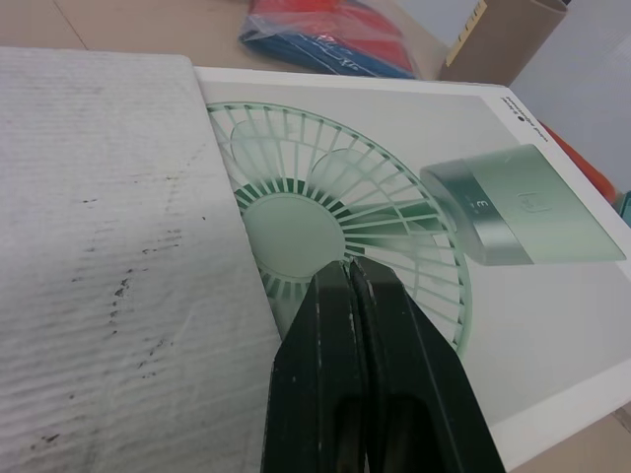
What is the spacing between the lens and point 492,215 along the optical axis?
5.74 inches

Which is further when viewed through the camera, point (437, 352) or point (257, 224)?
point (257, 224)

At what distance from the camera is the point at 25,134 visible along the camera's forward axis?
0.101 metres

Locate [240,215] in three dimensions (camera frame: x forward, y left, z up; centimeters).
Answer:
(10.6, 2.0, 0.6)

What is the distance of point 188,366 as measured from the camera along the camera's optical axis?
8.0 centimetres

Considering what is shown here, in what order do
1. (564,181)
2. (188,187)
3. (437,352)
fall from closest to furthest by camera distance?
1. (437,352)
2. (188,187)
3. (564,181)

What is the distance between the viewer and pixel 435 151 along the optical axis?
159 millimetres

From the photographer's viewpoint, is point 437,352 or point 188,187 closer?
point 437,352

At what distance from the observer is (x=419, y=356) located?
0.062 m

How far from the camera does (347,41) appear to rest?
0.333 meters

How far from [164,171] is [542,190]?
0.150 m

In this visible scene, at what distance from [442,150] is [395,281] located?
0.336ft

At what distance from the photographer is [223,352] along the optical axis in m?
0.082

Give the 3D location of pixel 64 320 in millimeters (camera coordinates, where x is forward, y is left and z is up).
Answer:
(77, 50, -17)

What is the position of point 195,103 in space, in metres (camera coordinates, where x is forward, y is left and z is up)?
(0.124, 0.038, 0.043)

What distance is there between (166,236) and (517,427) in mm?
102

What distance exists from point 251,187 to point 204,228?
0.078 ft

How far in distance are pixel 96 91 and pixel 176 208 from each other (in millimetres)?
49

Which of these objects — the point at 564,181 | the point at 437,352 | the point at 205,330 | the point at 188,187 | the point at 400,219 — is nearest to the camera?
the point at 437,352

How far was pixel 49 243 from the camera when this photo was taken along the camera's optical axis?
0.087 metres

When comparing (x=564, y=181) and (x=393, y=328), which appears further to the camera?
(x=564, y=181)

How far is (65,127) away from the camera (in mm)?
105

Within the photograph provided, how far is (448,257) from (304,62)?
275 mm
